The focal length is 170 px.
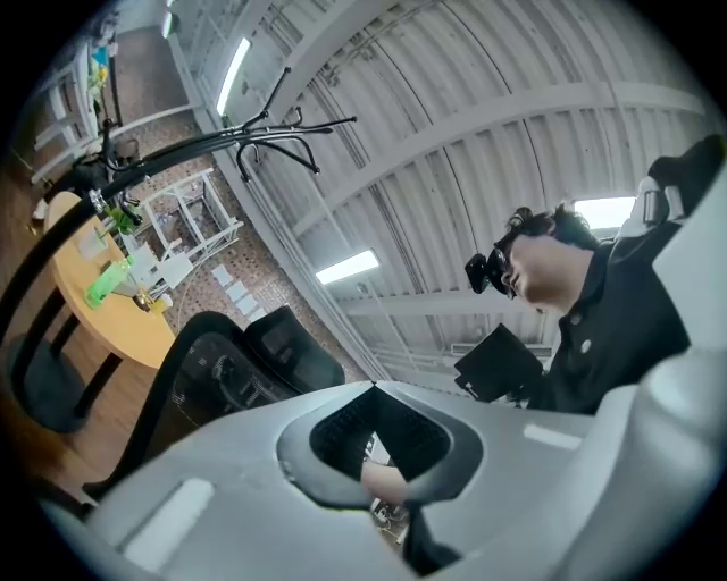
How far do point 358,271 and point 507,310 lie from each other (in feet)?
5.57

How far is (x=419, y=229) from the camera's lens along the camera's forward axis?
1.83 m

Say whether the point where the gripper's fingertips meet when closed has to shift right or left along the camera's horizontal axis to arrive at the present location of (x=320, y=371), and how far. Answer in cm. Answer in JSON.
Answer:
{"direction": "left", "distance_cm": 15.0}

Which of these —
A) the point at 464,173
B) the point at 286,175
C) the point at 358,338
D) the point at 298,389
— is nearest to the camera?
the point at 298,389

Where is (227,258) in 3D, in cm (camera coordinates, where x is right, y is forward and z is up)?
(-217.9, 220.8, 56.5)

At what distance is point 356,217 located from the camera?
2167mm

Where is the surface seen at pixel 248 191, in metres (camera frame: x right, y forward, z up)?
(-2.055, 2.334, 1.778)

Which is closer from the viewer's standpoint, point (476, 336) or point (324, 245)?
point (476, 336)

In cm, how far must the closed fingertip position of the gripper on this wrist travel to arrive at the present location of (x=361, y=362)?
414.2

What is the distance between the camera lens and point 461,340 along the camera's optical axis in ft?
8.19

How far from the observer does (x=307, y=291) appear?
10.200ft

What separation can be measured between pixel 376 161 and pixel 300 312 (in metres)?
2.67

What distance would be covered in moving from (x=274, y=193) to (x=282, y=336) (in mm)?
3276

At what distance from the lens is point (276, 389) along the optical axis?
0.37 m

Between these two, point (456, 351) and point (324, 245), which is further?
point (324, 245)

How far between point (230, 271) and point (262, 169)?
1.90 meters

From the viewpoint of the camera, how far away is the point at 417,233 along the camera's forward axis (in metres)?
1.87

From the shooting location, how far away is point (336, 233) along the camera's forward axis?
2411 millimetres

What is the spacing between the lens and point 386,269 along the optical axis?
8.056 ft

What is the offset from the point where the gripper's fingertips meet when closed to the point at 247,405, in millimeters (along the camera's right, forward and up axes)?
(-271, 179, -189)

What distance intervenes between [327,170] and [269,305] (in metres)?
2.25

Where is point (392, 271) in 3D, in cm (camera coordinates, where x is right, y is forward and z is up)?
(35.1, 243.3, 32.5)

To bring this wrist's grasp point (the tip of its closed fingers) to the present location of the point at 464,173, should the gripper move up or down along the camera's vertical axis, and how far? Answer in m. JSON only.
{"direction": "up", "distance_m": 1.151}

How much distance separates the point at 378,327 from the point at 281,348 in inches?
118.43

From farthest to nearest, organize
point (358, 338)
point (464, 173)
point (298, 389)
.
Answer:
point (358, 338)
point (464, 173)
point (298, 389)

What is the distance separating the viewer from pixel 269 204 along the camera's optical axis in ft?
7.64

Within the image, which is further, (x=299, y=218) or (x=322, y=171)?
(x=299, y=218)
